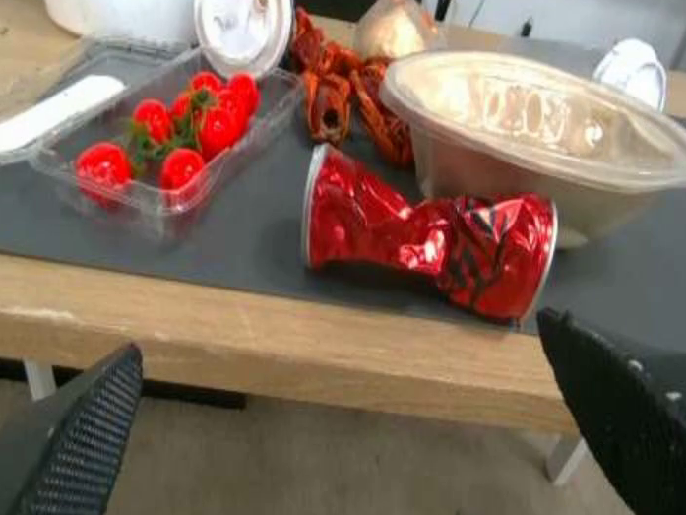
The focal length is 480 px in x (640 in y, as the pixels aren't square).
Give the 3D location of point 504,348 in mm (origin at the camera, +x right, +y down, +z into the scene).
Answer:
(83, 36, 255)

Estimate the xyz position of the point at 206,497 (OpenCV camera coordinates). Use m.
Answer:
(-0.283, 0.377, 0.955)

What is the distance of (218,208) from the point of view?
292 millimetres

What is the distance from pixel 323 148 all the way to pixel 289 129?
14.6 cm

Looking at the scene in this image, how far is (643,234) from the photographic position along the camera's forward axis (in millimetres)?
377

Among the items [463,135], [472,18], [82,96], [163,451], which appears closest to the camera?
[463,135]

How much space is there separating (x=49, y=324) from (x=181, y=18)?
311mm

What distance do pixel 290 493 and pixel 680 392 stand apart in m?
1.010

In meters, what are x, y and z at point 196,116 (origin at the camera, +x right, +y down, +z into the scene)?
(-0.096, -0.069, 0.312)

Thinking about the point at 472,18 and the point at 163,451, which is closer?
the point at 163,451

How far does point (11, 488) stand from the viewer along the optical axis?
0.218 ft

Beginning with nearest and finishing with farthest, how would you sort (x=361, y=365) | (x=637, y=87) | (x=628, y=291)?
(x=361, y=365) < (x=628, y=291) < (x=637, y=87)

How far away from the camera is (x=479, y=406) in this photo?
0.783ft

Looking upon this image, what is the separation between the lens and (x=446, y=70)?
0.353 m

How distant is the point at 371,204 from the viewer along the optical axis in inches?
9.57

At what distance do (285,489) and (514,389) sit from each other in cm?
87.0

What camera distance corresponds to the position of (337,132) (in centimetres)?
36.9

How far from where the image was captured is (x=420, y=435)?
3.953 ft

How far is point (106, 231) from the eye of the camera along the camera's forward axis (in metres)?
0.253

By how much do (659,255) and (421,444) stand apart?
0.898 meters

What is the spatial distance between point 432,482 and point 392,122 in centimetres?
88.6

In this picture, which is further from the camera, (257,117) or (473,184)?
(257,117)

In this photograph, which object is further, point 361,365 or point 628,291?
point 628,291
